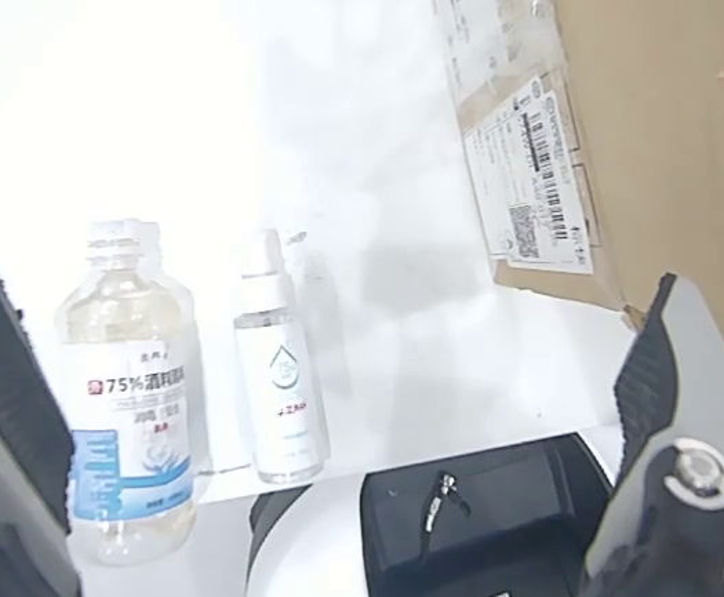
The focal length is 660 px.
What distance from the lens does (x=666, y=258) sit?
7.67 inches

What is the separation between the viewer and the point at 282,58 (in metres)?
0.385

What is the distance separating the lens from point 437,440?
41.6 cm

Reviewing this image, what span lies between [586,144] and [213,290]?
0.786 feet

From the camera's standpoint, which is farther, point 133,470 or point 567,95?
point 133,470

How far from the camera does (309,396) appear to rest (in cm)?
37.3

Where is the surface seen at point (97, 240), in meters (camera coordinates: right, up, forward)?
(-0.155, 0.034, 0.376)

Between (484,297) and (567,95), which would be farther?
(484,297)

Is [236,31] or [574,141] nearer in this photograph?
[574,141]

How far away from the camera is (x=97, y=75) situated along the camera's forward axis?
37.3 cm

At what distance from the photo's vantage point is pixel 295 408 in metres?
0.366

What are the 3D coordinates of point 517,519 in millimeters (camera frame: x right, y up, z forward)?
(190, -269, 831)

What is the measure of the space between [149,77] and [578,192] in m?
0.261

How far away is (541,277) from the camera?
0.324 meters

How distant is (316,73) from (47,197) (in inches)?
6.97

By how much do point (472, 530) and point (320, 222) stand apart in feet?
1.841

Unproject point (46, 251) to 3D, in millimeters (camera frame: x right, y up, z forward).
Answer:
(-188, 27, 379)

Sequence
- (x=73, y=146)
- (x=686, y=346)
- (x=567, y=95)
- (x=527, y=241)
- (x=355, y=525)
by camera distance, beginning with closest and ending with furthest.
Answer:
(x=686, y=346), (x=567, y=95), (x=527, y=241), (x=73, y=146), (x=355, y=525)

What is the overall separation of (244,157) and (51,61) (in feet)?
0.421

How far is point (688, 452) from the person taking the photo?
8.9 cm

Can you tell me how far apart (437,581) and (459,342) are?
1.695 ft

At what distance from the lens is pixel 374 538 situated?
2.455 ft

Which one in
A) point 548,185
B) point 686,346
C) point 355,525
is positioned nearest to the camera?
point 686,346
